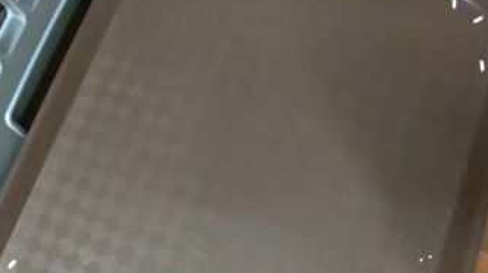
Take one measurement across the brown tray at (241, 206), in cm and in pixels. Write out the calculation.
Real size ≈ 31.0 cm
Opposite edges: (16, 165), (483, 222)
Apparent size = √((483 - 16)² + (222 - 165)²) = 470 px
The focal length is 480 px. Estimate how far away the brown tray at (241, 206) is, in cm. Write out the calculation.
Depth = focal length · real size / apparent size = 480 · 31.0 / 470 = 31.7 cm
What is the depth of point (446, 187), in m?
0.273
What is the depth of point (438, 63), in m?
0.297
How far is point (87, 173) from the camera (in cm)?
34.9
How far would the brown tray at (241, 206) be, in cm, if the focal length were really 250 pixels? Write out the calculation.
Depth = focal length · real size / apparent size = 250 · 31.0 / 470 = 16.5 cm
